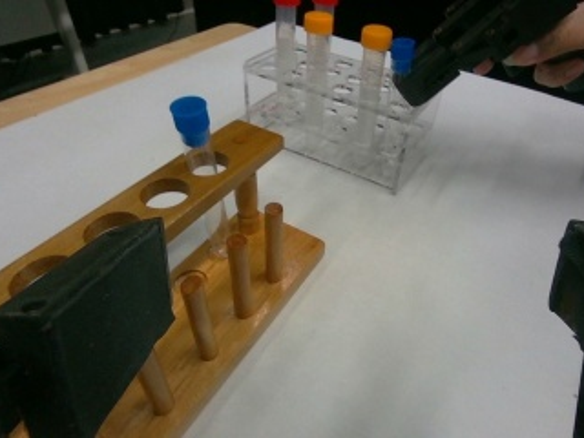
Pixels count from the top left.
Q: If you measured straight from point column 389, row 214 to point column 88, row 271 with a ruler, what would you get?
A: 269 mm
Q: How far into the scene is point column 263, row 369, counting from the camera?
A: 217 mm
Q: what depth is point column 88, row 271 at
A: 66 mm
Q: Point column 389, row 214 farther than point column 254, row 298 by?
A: 78 mm
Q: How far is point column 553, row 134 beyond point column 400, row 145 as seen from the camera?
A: 105 mm
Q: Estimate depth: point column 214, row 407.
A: 203 mm
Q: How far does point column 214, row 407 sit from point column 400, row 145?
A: 218 mm
